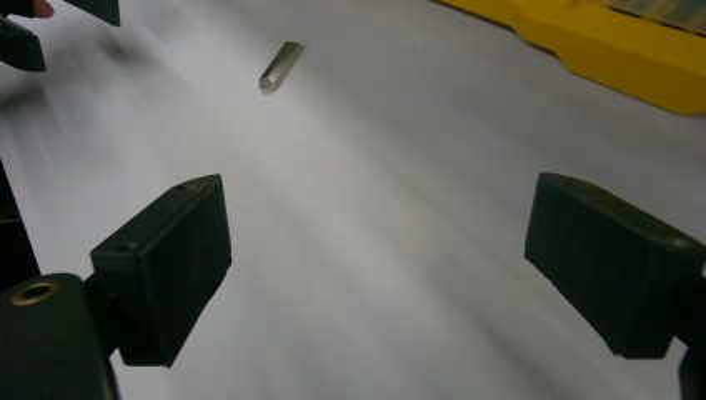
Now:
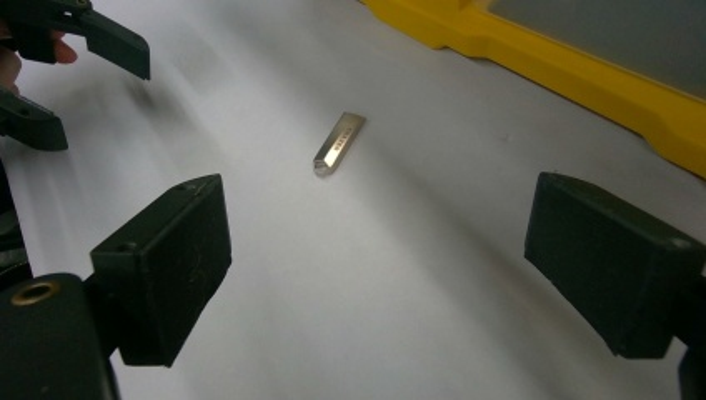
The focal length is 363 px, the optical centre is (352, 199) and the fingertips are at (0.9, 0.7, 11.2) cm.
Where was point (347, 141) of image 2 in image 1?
[288, 63]
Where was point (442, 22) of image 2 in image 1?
out of view
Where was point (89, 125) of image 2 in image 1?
[65, 78]
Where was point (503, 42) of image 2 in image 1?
out of view
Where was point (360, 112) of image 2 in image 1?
[299, 41]
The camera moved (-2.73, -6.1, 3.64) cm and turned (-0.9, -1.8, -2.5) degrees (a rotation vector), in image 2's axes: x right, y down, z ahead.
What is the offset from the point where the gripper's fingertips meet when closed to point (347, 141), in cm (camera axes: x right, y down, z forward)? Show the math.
Same point in image 1: (288, 63)
Lens distortion: small
With the camera's turn undone = (288, 63) rotated by (0.9, 1.8, 2.5) degrees = (305, 55)
Shift in y = 55 - 141 = -86 px
Pixels from centre = 55 - 199 = -144 px
Depth = (focal length * move down - pixels from centre * move ahead) / shift = (363 * (-6.1) - (-144) * 3.64) / (-86) = (-2214.3 - (-524.16)) / (-86) = -1690.14 / (-86) = 19.7 cm
Right of the camera = (x - centre x) * depth / focal length = (347 - 352) * 19.7 / 363 = -0.3 cm
Down from the camera = (y - centre y) * depth / focal length = (141 - 199) * 19.7 / 363 = -3.1 cm
From the fingertips = (right, down, depth) - fingertips = (-0.3, -3.1, 19.7) - (0.9, 0.7, 11.2) = (-1.2, -3.8, 8.5) cm
Would closing now pinch that exact spot? no
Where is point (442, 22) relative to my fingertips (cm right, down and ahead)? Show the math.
Same point in image 1: out of view, so can't triangulate
Depth: about 18.1 cm
Right of the camera = (x - centre x) * depth / focal length = (442 - 352) * 18.1 / 363 = 4.5 cm
Down from the camera = (y - centre y) * depth / focal length = (22 - 199) * 18.1 / 363 = -8.8 cm
From the fingertips = (right, down, depth) - fingertips = (4.5, -8.8, 18.1) - (0.9, 0.7, 11.2) = (3.6, -9.5, 6.9) cm
Would closing now pinch that exact spot? no
